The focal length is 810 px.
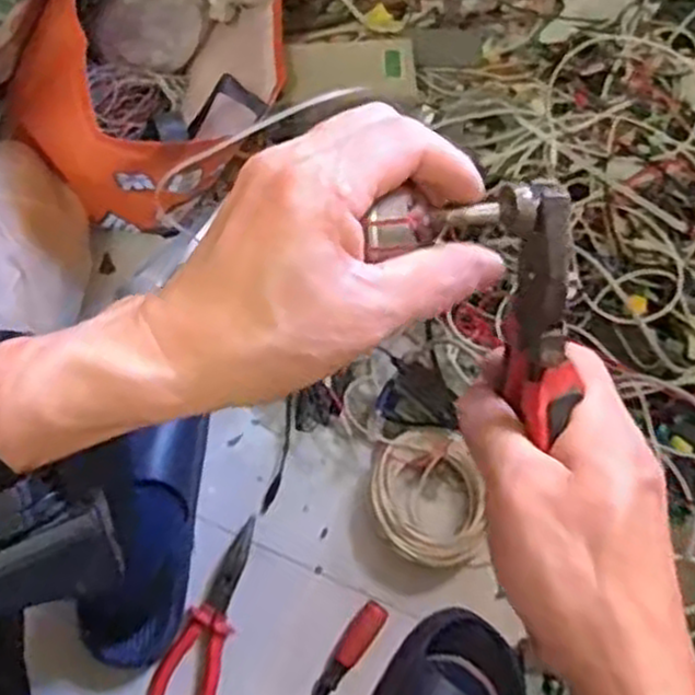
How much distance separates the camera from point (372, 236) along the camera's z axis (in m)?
0.297

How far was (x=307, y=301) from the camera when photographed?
276mm

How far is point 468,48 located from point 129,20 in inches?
14.49

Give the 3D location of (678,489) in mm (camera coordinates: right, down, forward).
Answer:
(294, 115, 839)

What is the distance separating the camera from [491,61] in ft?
2.832

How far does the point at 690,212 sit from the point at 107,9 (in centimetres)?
60.0

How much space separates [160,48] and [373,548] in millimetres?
529

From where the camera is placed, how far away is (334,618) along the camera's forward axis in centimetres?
80.8

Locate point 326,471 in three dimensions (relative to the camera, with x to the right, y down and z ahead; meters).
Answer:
(-0.026, 0.107, 0.825)

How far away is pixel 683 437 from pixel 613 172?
0.253 m

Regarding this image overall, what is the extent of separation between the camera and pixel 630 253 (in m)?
0.805

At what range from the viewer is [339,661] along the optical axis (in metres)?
0.801

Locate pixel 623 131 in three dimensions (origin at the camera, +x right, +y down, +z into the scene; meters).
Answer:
(0.274, -0.226, 0.839)

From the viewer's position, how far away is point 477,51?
86.4cm

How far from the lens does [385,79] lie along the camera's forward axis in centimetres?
76.8

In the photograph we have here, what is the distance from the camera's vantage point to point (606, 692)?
0.321 metres
